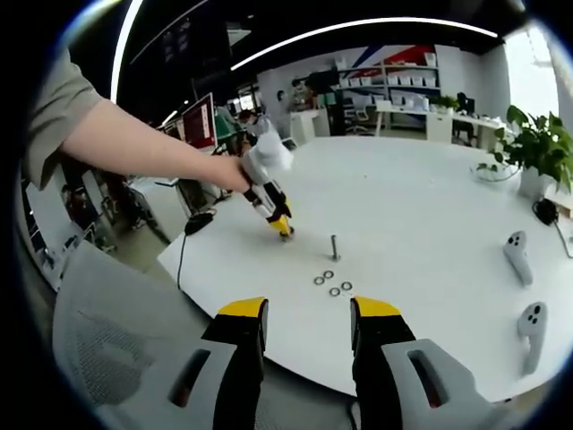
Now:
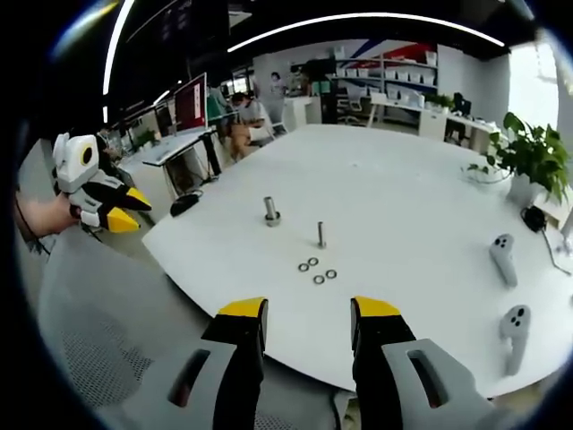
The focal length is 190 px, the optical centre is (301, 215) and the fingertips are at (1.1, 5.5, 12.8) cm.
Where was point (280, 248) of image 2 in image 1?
[295, 263]
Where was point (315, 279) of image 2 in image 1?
[331, 291]
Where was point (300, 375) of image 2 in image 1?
[313, 385]
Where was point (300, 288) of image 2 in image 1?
[315, 302]
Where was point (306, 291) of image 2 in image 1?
[321, 304]
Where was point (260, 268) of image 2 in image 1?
[275, 283]
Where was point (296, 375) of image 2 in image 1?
[310, 385]
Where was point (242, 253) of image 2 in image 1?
[257, 268]
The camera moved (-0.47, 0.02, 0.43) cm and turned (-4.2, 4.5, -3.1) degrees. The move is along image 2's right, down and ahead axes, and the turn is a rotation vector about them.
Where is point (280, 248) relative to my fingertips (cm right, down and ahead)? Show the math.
In image 1: (295, 263)
Lens distortion: small
Without the rotation = (295, 263) rotated by (4.2, -4.5, 3.1) degrees = (278, 248)
Shift in x = 278 - 280 = -2 px, too small to triangulate
Depth ~ 36.1 cm
Right of the camera = (x - centre x) * depth / focal length = (280 - 301) * 36.1 / 190 = -4.0 cm
Down from the camera = (y - centre y) * depth / focal length = (248 - 215) * 36.1 / 190 = 6.3 cm
From the fingertips = (right, down, depth) - fingertips = (-4.0, 6.3, 36.1) - (1.1, 5.5, 12.8) = (-5.1, 0.8, 23.3) cm
Would the fingertips close on that exact spot? no
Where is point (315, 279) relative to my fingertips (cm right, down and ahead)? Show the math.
In image 1: (331, 291)
Lens distortion: small
Without the rotation = (331, 291) rotated by (4.2, -4.5, 3.1) degrees = (312, 276)
Shift in x = 312 - 315 = -3 px, too small to triangulate
Depth ~ 29.9 cm
Right of the camera ~ 2.4 cm
Down from the camera ~ 10.5 cm
From the fingertips = (right, down, depth) - fingertips = (2.4, 10.5, 29.9) - (1.1, 5.5, 12.8) = (1.3, 5.0, 17.1) cm
Would the fingertips close on that exact spot? no
